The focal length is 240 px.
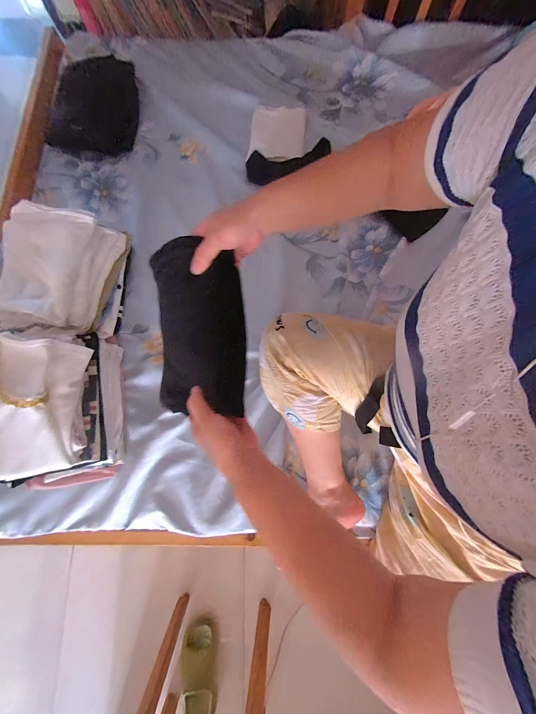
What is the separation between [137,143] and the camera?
2.327ft

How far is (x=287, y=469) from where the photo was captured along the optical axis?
54.1cm

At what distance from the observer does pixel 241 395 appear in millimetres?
335

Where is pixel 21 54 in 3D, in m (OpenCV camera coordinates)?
(-1.373, -1.687, 1.346)

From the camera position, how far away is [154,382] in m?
0.57

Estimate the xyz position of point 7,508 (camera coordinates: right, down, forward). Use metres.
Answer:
(-0.557, 0.325, 0.517)

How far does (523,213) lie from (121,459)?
71.5 cm

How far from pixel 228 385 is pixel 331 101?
959 millimetres

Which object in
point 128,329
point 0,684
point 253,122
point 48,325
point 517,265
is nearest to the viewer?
point 517,265

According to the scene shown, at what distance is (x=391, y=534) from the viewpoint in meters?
0.47

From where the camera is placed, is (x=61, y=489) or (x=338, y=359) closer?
(x=338, y=359)

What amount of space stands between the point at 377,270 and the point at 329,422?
0.44m

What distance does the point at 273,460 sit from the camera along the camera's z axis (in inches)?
21.06

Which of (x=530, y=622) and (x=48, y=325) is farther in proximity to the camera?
(x=48, y=325)

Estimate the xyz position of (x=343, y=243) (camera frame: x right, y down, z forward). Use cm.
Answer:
(20.5, -30.4, 65.1)

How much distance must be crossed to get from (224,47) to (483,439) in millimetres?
1191

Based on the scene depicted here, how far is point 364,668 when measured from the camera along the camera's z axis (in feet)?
0.64

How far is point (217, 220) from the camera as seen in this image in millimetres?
303

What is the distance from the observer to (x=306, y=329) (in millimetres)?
470

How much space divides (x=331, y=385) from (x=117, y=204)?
0.76m

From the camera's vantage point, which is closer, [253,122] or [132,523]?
[132,523]

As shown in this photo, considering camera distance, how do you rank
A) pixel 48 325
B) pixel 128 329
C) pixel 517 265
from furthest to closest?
pixel 128 329 → pixel 48 325 → pixel 517 265

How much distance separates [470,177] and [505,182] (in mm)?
38
